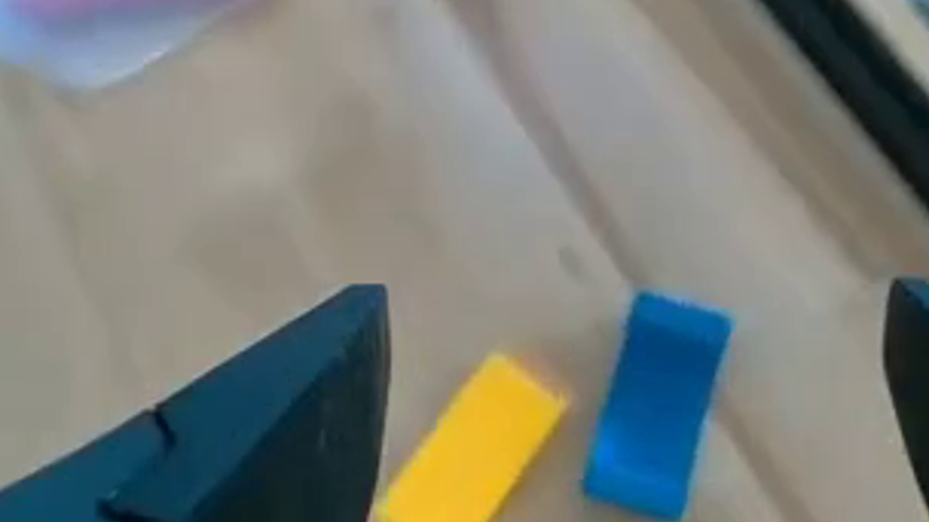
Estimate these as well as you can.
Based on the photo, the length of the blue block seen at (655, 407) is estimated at 6.2 cm.
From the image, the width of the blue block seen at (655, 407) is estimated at 3.2 cm.
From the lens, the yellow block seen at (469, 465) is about 29.7 cm away.
